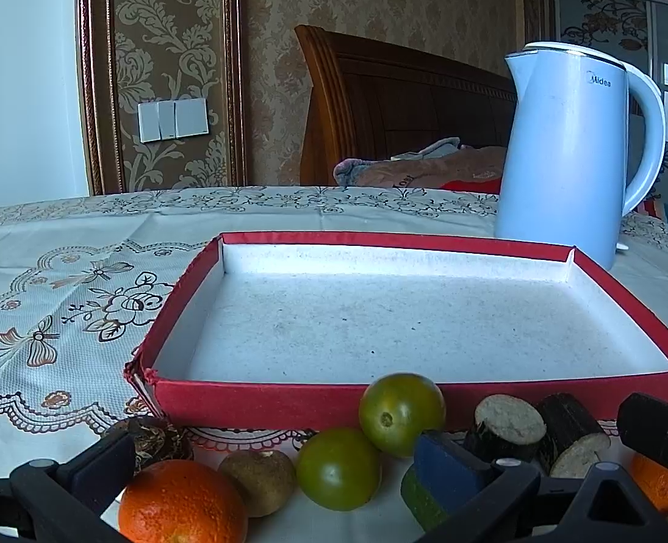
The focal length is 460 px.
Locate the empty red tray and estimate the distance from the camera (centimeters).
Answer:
[413, 321], 30.7 centimeters

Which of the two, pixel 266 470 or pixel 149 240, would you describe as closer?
pixel 266 470

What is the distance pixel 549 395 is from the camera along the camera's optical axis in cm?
19.6

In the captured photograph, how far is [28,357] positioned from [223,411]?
14.9cm

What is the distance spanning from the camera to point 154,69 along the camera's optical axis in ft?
2.902

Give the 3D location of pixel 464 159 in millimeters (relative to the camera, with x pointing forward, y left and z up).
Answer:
(1455, -439, 377)

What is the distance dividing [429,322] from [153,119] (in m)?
0.848

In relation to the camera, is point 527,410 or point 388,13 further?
point 388,13

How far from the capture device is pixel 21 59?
0.700 m

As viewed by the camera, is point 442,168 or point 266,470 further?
point 442,168

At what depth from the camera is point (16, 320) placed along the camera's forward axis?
28.7 cm

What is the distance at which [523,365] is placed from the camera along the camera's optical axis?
262 mm

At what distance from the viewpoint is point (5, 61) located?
68.3cm

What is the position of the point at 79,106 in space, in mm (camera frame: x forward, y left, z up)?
(786, 503, 355)

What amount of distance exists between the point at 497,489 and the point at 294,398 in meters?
0.120

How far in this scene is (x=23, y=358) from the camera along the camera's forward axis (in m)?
0.234

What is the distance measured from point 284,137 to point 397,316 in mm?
1070

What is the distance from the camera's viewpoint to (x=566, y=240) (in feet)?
1.423
